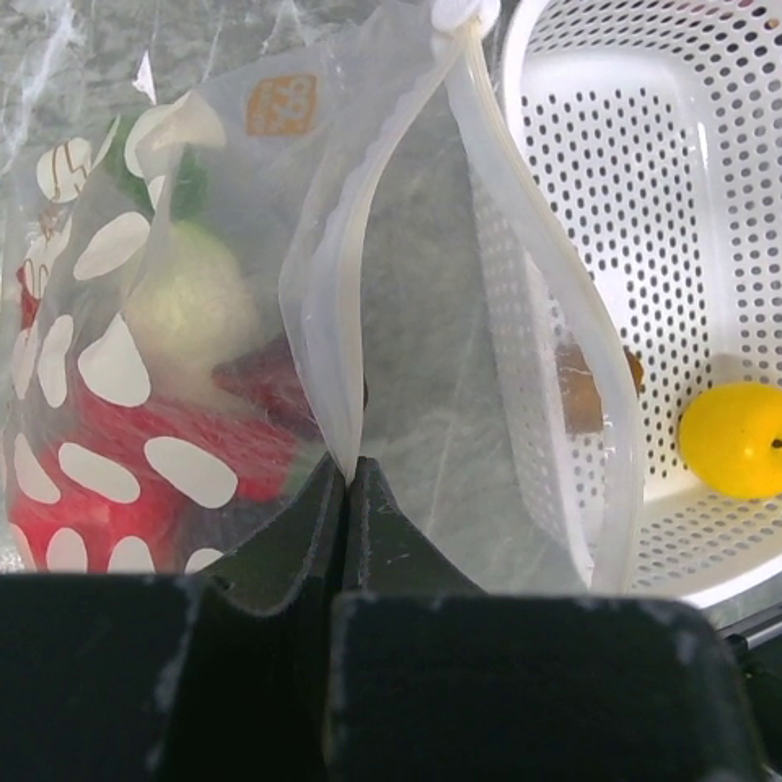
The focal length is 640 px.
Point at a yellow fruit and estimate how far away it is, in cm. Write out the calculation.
Position in the image: (746, 435)
Opposite edges: (746, 383), (746, 499)
Apparent size = 499 - 383 = 116 px
True size: about 7.7 cm
Distance = focal length * true size / apparent size = 640 * 7.7 / 116 = 42.5 cm
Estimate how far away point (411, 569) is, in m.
0.08
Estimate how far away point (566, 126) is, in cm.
40.2
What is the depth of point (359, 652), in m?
0.03
